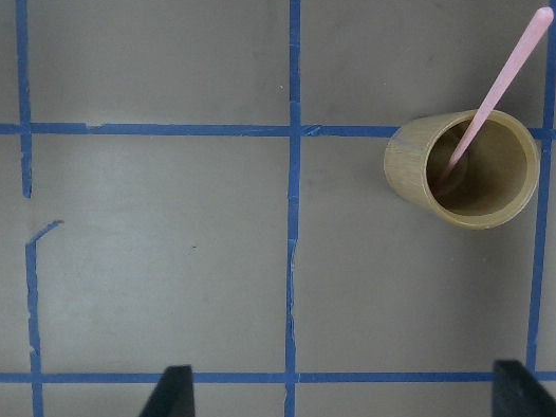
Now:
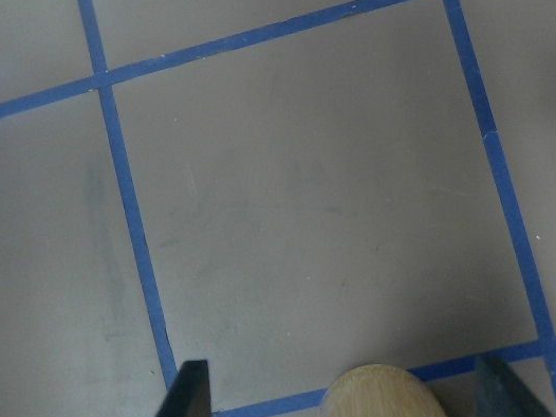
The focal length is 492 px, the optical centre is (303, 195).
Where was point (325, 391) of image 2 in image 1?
[398, 128]
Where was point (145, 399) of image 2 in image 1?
[272, 104]
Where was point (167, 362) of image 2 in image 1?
[294, 82]
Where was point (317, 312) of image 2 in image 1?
[408, 74]
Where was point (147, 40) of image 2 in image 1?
out of view
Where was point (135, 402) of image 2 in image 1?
[264, 105]
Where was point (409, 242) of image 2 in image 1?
[482, 43]
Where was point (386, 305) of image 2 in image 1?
[454, 81]
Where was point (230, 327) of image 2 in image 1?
[345, 69]
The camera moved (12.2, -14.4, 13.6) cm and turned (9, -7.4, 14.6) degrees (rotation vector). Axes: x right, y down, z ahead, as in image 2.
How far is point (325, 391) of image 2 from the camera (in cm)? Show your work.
Same point in image 1: (398, 128)
Lens distortion: small
Corrected for the turn = (398, 128) rotated by (-9, 7.4, -14.6) degrees = (453, 174)
Shift in y = 174 − 391 = -217 px
Pixels from centre = 174 − 195 = -21 px
Depth = (focal length × move down − pixels from centre × move ahead) / shift = (492 × (-14.4) − (-21) × 13.6) / (-217) = (-7084.8 − (-285.6)) / (-217) = -6799.2 / (-217) = 31.3 cm
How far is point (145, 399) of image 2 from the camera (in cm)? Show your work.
Same point in image 1: (272, 104)
Lens distortion: small
Corrected for the turn = (272, 104) rotated by (-9, 7.4, -14.6) degrees = (323, 184)
Shift in y = 184 − 399 = -215 px
Pixels from centre = 184 − 195 = -11 px
Depth = (focal length × move down − pixels from centre × move ahead) / shift = (492 × (-14.4) − (-11) × 13.6) / (-215) = (-7084.8 − (-149.6)) / (-215) = -6935.2 / (-215) = 32.3 cm
